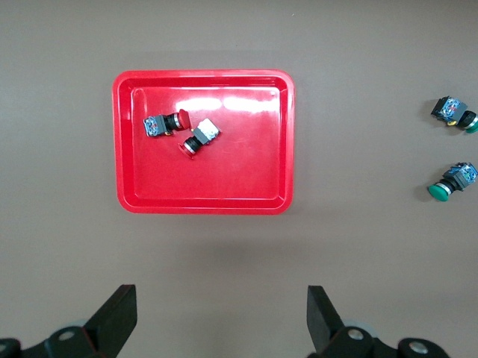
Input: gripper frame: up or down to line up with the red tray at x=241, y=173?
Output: up
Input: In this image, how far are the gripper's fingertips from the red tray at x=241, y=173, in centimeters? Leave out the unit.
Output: 40.6
